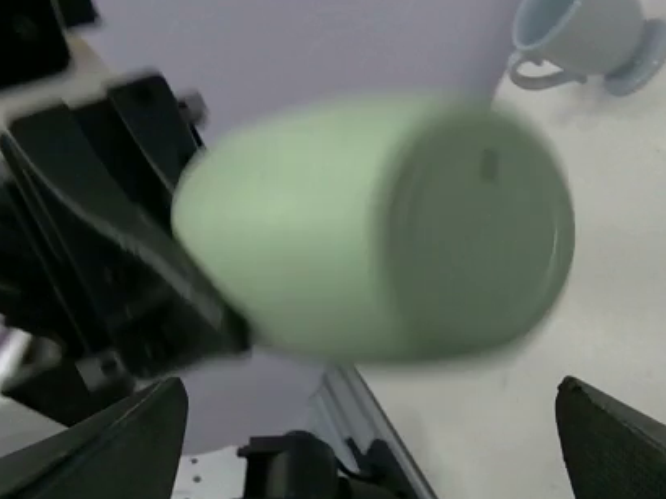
[request] Tap the green mug seen at 377,228 on its left side, camera view. Does the green mug seen at 377,228 end up farther or closer, relative to the light blue mug seen at 579,23?
A. closer
B. farther
[reply] A.
[request] Suppose the light blue mug seen at 579,23 gets towed away from the green mug seen at 377,228. Which side of the light blue mug seen at 579,23 is at the back, left or right?
A. left
B. right
[reply] A.
[request] In a depth map coloured red for near and blue for far, would the light blue mug seen at 579,23 be redder than the green mug seen at 377,228?
A. no
B. yes
[reply] A.
[request] Suppose both were swapped for identical balls at the same spots. Which ball would appear larger, the light blue mug seen at 579,23 or the green mug seen at 377,228?
A. the green mug
B. the light blue mug
[reply] A.
